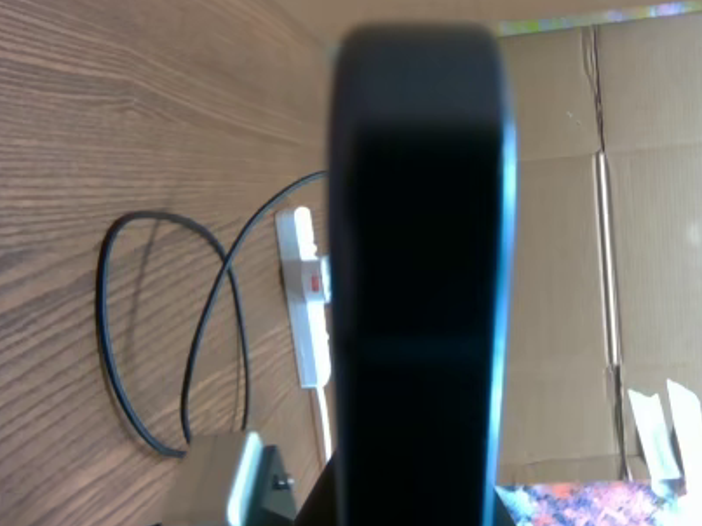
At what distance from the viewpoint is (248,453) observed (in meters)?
0.199

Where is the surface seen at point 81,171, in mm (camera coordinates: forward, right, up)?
(341, -153, 53)

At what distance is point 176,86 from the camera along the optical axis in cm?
45.4

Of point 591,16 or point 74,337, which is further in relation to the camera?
point 591,16

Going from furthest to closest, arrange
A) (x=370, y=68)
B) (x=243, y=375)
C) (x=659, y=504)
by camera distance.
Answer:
(x=659, y=504) > (x=243, y=375) > (x=370, y=68)

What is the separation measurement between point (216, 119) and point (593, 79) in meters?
0.679

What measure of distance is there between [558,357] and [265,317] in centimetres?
62.1

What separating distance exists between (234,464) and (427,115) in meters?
0.175

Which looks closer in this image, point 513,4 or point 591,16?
point 513,4

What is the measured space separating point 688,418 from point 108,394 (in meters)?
0.977

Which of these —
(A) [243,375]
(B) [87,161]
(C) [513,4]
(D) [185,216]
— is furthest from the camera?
(C) [513,4]

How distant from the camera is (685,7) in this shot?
0.857 meters

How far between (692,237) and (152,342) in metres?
0.884

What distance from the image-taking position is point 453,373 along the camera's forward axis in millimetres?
53

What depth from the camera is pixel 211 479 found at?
19.0 cm

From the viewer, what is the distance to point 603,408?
3.221ft

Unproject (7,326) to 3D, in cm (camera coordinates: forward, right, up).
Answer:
(28.3, -15.9, -3.0)

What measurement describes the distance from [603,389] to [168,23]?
89.5 centimetres

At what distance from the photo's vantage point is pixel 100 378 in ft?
1.120

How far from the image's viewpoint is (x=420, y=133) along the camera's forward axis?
0.045 meters

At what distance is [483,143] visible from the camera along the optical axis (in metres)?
0.045

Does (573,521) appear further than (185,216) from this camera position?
Yes

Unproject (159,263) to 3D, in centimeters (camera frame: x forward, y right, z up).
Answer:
(41.0, -13.2, 0.0)
